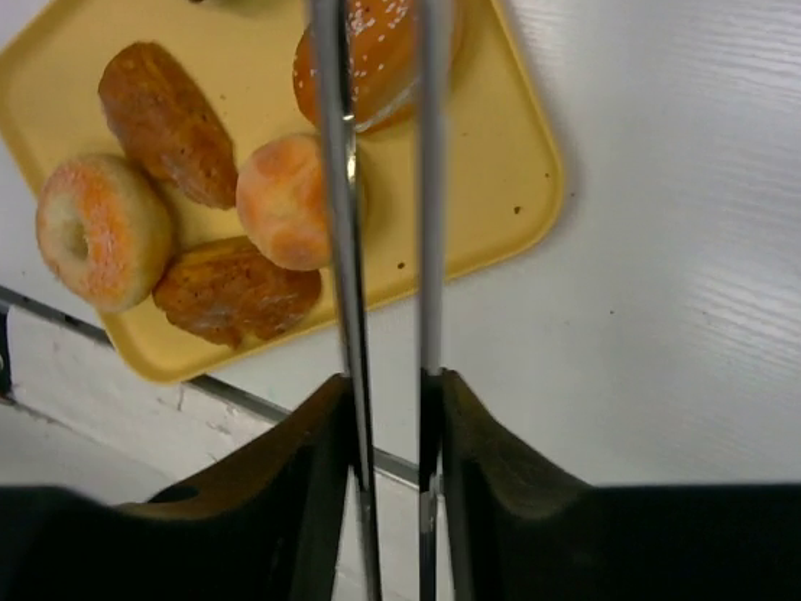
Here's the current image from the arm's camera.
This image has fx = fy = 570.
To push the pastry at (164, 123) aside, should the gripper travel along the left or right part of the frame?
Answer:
Left.
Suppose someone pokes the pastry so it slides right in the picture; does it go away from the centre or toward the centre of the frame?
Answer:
Toward the centre.
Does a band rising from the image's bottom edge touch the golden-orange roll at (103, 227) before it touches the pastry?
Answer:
Yes.
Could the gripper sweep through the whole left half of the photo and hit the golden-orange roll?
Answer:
Yes.
